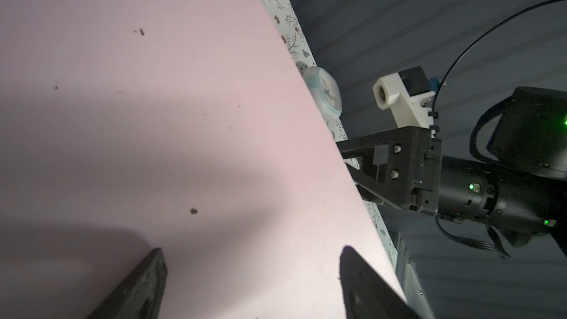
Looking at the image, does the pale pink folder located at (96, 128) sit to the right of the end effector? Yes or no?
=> no
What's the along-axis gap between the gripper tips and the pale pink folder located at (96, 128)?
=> 0.029 m
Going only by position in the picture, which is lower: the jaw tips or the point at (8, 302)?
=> the point at (8, 302)
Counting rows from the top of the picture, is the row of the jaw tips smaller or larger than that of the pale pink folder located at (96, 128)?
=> larger
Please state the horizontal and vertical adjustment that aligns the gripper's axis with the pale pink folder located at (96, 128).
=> 0.067 m left, 0.043 m up
